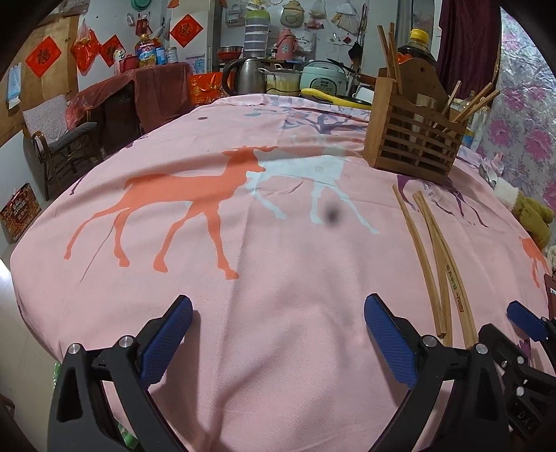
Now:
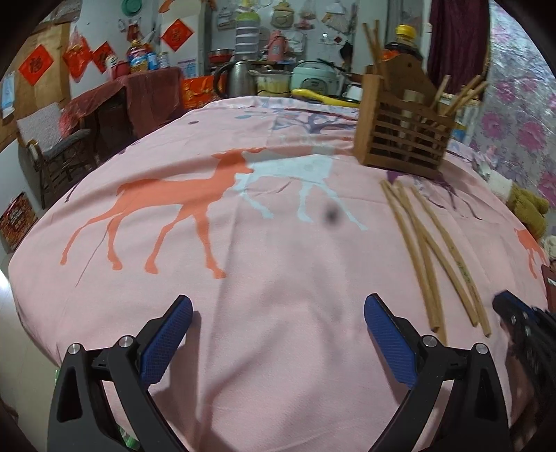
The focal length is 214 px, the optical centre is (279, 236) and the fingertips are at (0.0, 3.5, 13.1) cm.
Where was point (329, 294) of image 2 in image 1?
[341, 298]
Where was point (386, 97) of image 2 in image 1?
[399, 101]
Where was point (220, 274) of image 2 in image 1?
[233, 275]
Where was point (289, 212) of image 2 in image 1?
[301, 213]
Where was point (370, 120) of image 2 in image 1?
[382, 123]
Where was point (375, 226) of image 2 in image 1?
[385, 230]
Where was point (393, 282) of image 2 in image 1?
[403, 287]
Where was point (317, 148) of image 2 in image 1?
[328, 149]
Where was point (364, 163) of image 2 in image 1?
[374, 166]
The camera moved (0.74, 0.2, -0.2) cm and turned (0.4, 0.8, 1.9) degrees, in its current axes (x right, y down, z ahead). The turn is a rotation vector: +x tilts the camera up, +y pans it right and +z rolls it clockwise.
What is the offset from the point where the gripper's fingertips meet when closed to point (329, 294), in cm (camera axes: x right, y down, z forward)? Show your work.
In image 1: (341, 298)
Lens distortion: too large to triangulate
Depth ≈ 13.2 cm
Right of the camera ≈ 3.3 cm
Down from the camera ≈ 3.7 cm
From the fingertips = (right, down, depth) - fingertips = (3.3, 3.7, 13.2) - (0.0, 3.5, 13.1) = (3.3, 0.2, 0.1) cm
If I closed now, would that point be between the fingertips? maybe
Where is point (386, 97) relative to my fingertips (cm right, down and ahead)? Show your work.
In image 1: (399, 101)
Lens distortion: too large to triangulate
Depth ≈ 20.8 cm
Right of the camera ≈ 13.9 cm
Down from the camera ≈ -18.0 cm
From the fingertips = (right, down, depth) - fingertips = (13.9, -18.0, 20.8) - (0.0, 3.5, 13.1) = (13.9, -21.5, 7.7) cm
If I closed now, would that point be between the fingertips? no
